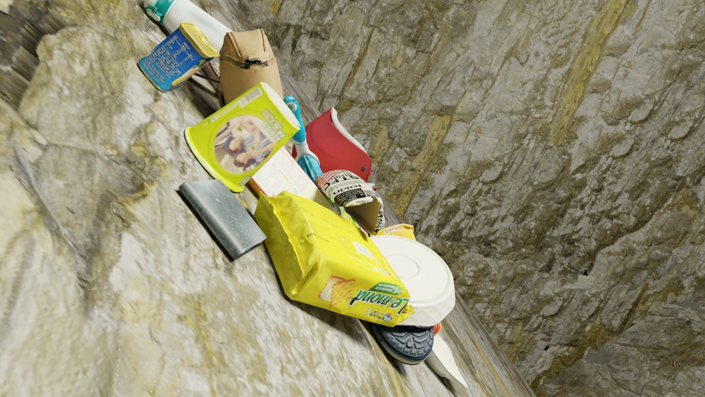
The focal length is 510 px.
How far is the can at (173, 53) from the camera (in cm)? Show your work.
Edges: (151, 82), (204, 35)
Real size ≈ 10.0 cm
Apparent size = √((204 − 151)² + (82 − 35)²) = 71 px
Depth = focal length × real size ÷ apparent size = 510 × 10.0 ÷ 71 = 71.8 cm
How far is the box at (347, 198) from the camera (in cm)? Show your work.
Edges: (320, 175), (380, 228)
Real size ≈ 12.6 cm
Apparent size = √((380 − 320)² + (228 − 175)²) = 80 px
Depth = focal length × real size ÷ apparent size = 510 × 12.6 ÷ 80 = 80.3 cm
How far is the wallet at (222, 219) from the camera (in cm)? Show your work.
Edges: (186, 181), (243, 254)
Real size ≈ 10.6 cm
Apparent size = √((243 − 186)² + (254 − 181)²) = 93 px
Depth = focal length × real size ÷ apparent size = 510 × 10.6 ÷ 93 = 58.1 cm
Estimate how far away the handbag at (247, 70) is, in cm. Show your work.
Edges: (230, 31), (230, 102)
Real size ≈ 11.4 cm
Apparent size = 102 − 31 = 71 px
Depth = focal length × real size ÷ apparent size = 510 × 11.4 ÷ 71 = 81.9 cm
